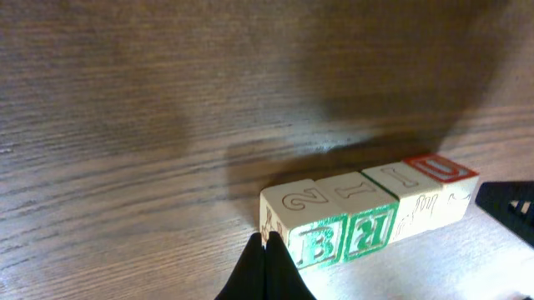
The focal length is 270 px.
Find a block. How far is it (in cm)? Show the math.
Location: (370, 205)
Opposite edges: (350, 173), (377, 250)
Size in pixels = √((377 - 350)² + (250 - 173)²) = 82 px
Physical size ≈ 4.1 cm
Distance from the camera = focal length · physical size / size in pixels = 270 · 4.1 / 82 = 13.5 cm
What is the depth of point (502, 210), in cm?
15.5
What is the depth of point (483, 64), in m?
0.163
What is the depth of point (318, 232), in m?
0.113
